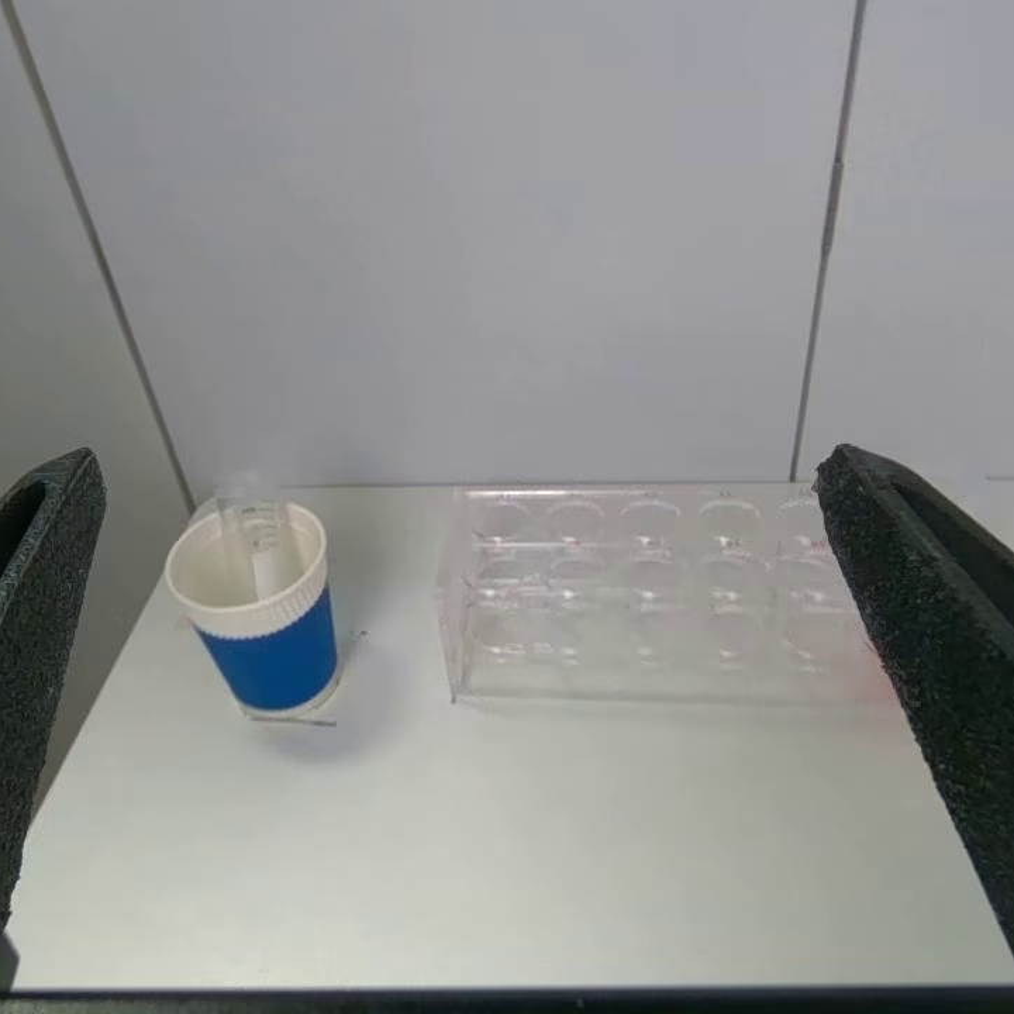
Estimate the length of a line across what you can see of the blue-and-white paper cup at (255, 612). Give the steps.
Actual size: about 6.9 cm
Edge pixels: (190, 618), (330, 606)
Apparent size = sqrt((330 - 190)^2 + (618 - 606)^2) = 141 px
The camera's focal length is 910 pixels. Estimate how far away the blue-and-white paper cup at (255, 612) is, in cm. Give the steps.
Distance from the camera = focal length * actual size / apparent size = 910 * 6.9 / 141 = 44.5 cm
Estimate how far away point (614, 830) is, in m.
0.41
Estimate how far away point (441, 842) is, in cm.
41.9
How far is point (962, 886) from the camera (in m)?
0.37
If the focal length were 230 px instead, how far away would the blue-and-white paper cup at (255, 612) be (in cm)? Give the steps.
Distance from the camera = focal length * actual size / apparent size = 230 * 6.9 / 141 = 11.3 cm
